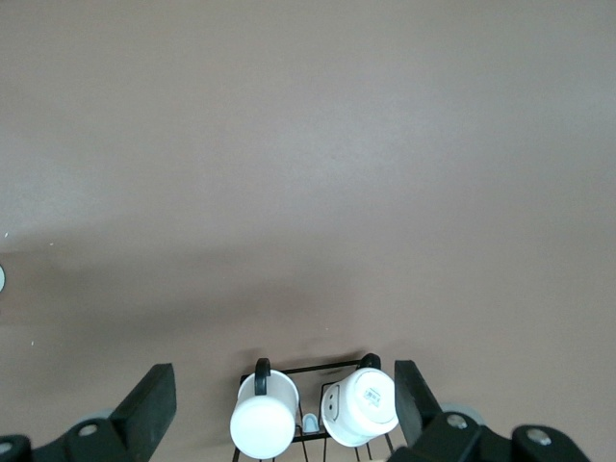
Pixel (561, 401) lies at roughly 67.0 cm from the camera.
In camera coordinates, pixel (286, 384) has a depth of 56.4 cm.
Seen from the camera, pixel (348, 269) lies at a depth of 62.3 cm.
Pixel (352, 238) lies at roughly 61.7 cm from the camera.
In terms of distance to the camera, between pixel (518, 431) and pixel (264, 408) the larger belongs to pixel (264, 408).
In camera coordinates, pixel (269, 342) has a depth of 63.7 cm.
